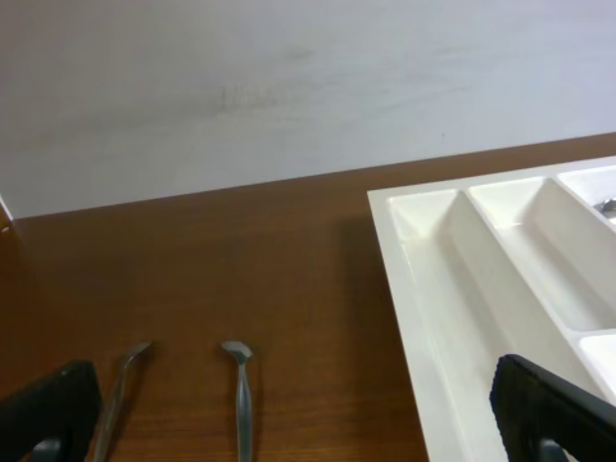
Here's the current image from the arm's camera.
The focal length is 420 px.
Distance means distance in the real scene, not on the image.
Estimate the distance that separates pixel (615,331) and pixel (21,186).
=> about 0.752 m
Is pixel (272,223) nearer to the point the photo was taken from than pixel (21,186)?
=> yes
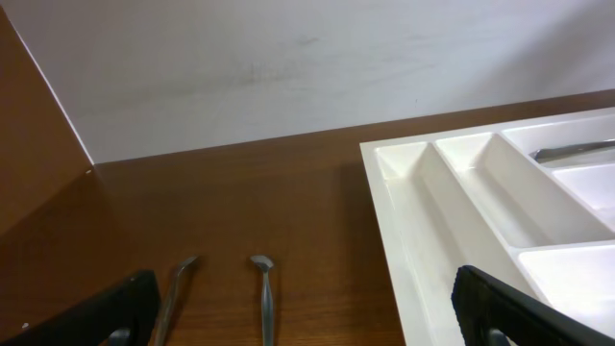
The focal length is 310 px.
Estimate the distance that separates pixel (351,208) and pixel (223,284).
=> about 0.172 m
Is pixel (351,208) nearer to the point the photo was taken from than pixel (223,284)?
=> no
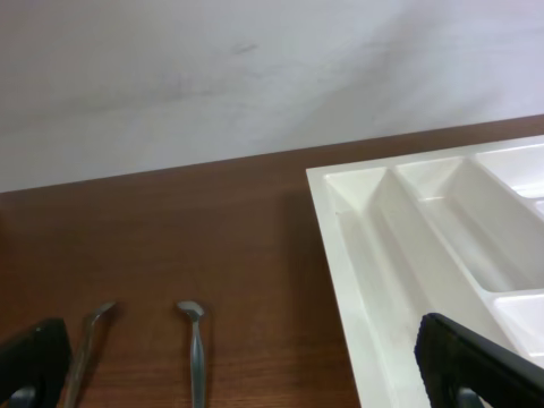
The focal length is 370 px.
Estimate the distance that separates pixel (253,180) and pixel (94,73).
=> about 0.299 m
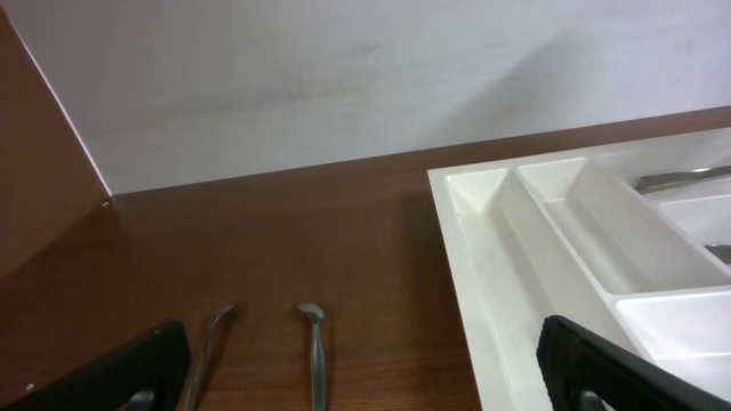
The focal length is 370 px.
Estimate the distance that separates pixel (506,111) and pixel (633,285).
=> about 0.345 m
